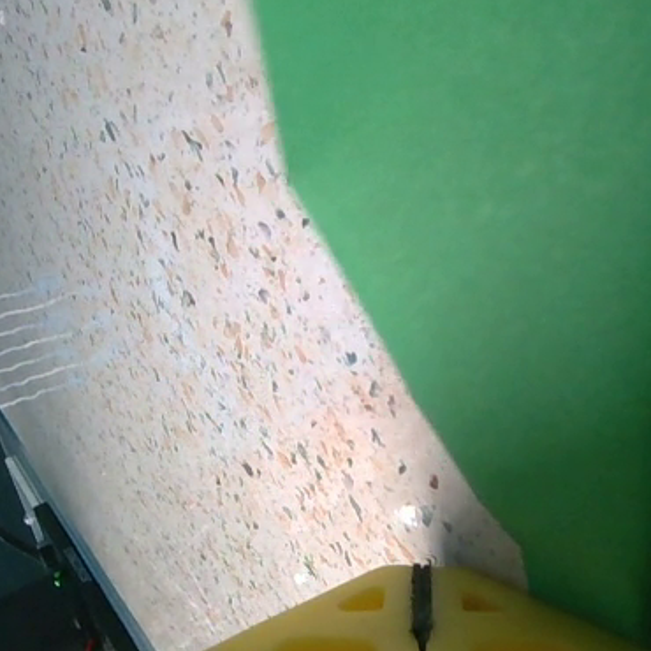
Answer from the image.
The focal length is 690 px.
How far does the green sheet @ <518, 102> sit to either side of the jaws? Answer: 0.7cm right
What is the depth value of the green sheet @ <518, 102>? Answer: About 5.7cm
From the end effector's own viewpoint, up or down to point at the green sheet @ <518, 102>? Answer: Up
